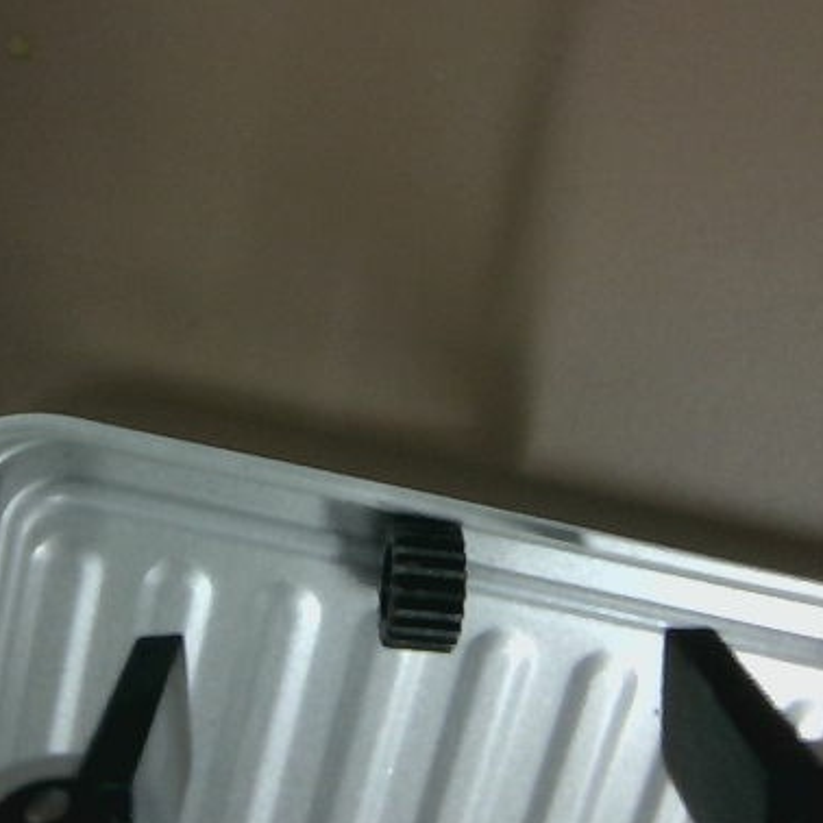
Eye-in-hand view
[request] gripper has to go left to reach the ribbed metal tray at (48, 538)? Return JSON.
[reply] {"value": true}
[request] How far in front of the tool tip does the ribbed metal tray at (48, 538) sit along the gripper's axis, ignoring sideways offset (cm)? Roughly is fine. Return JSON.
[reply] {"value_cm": 2}
